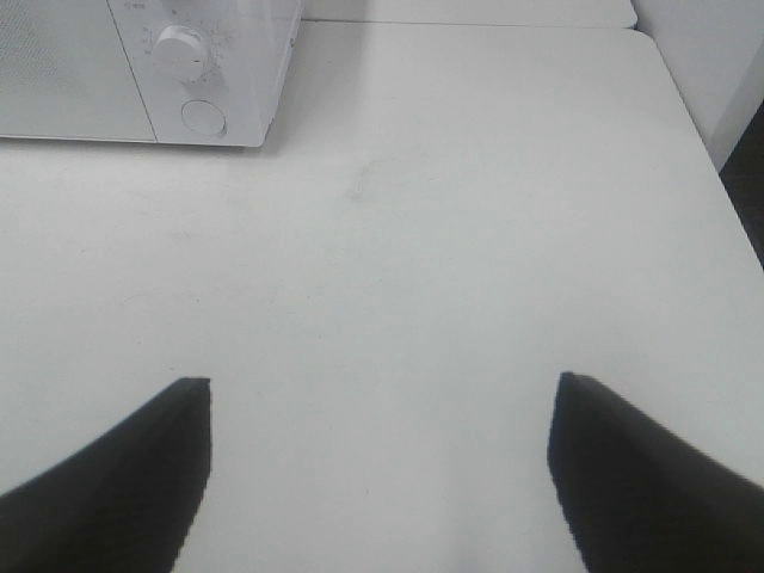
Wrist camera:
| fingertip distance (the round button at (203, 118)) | 42.3 centimeters. |
